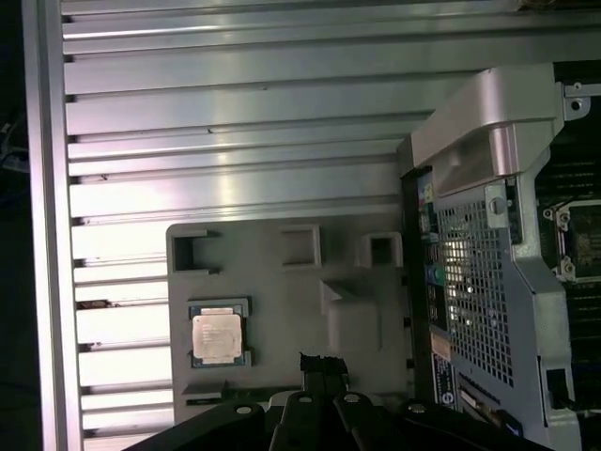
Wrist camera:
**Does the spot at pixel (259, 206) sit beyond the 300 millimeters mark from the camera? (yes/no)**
Yes

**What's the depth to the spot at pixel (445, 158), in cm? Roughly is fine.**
27 centimeters

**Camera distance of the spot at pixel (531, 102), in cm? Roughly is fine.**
19 centimeters

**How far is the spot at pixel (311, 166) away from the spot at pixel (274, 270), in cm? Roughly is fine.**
10 centimeters

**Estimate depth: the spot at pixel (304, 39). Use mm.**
364 millimeters

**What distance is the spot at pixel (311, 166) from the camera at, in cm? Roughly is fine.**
36 centimeters

